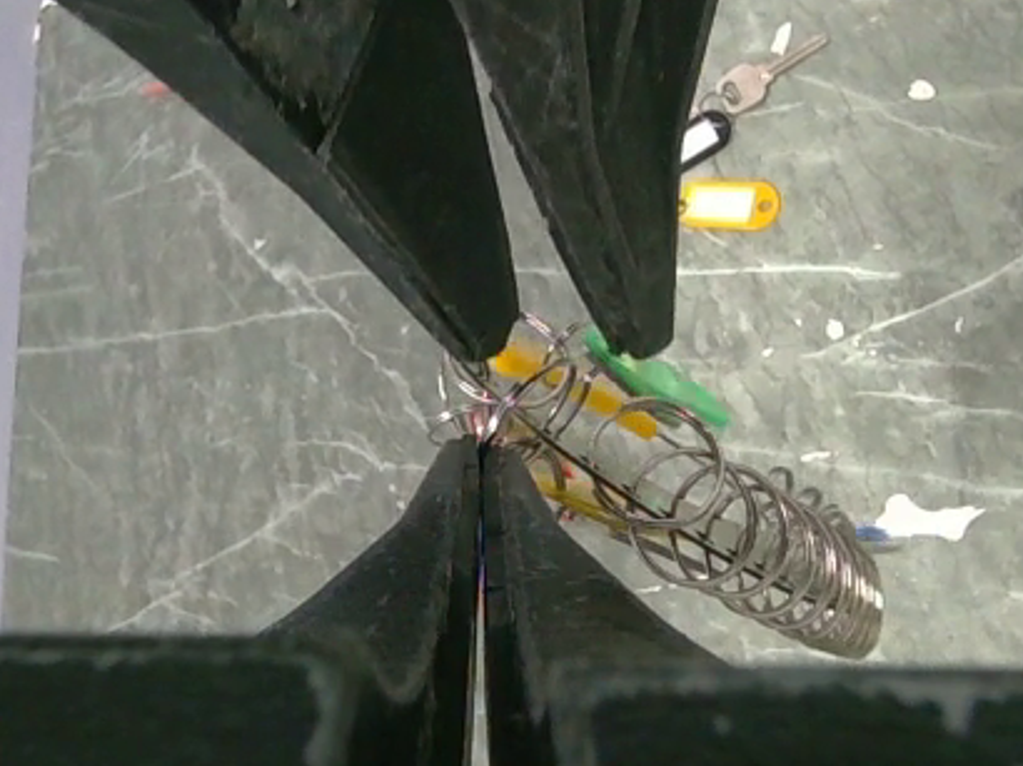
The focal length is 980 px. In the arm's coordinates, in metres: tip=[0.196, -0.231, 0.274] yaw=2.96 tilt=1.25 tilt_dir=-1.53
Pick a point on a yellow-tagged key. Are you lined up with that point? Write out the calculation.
Yellow-tagged key: pixel (709, 203)
Spot straight below the gripper: (901, 586)
Offset right in the image ≈ -0.062 m
Offset up in the image ≈ 0.171 m
Image right, in the arm's axes = (cos(yaw), sin(yaw)) = (cos(2.96), sin(2.96)) = (-0.984, 0.181)
Image up, in the arm's axes = (-sin(yaw), cos(yaw)) = (-0.181, -0.984)
Move = offset right × image right + offset up × image up = -0.062 × (-0.984, 0.181) + 0.171 × (-0.181, -0.984) = (0.030, -0.179) m
Target = tip + move = (0.196, -0.231) + (0.030, -0.179) = (0.226, -0.410) m
Distance to move = √(0.030² + (-0.179)²) = 0.181 m
Lined up (within 0.02 m)? 0.181 ≥ 0.02, so no
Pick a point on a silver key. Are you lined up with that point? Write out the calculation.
Silver key: pixel (742, 91)
Spot straight below the gripper: (901, 586)
Offset right in the image ≈ -0.043 m
Offset up in the image ≈ 0.224 m
Image right, in the arm's axes = (cos(yaw), sin(yaw)) = (cos(2.96), sin(2.96)) = (-0.984, 0.181)
Image up, in the arm's axes = (-sin(yaw), cos(yaw)) = (-0.181, -0.984)
Move = offset right × image right + offset up × image up = -0.043 × (-0.984, 0.181) + 0.224 × (-0.181, -0.984) = (0.002, -0.228) m
Target = tip + move = (0.196, -0.231) + (0.002, -0.228) = (0.198, -0.459) m
Distance to move = √(0.002² + (-0.228)²) = 0.228 m
Lined up (within 0.02 m)? 0.228 ≥ 0.02, so no
